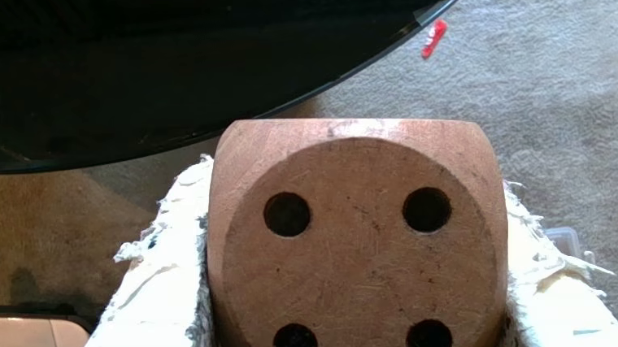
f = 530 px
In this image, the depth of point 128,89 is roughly 0.336 meters.
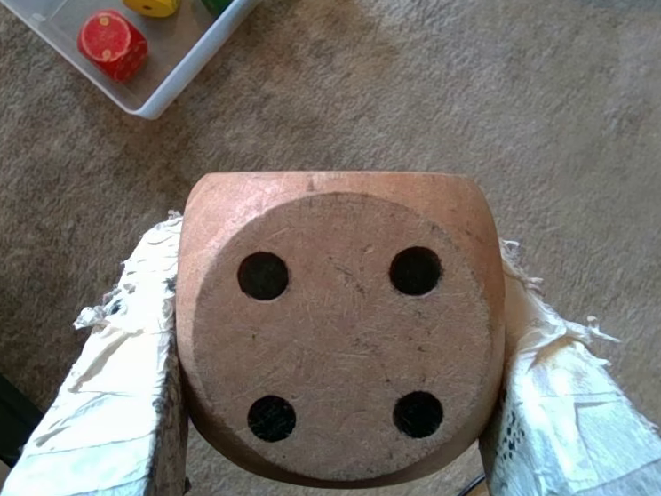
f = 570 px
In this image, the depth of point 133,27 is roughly 0.517 meters.
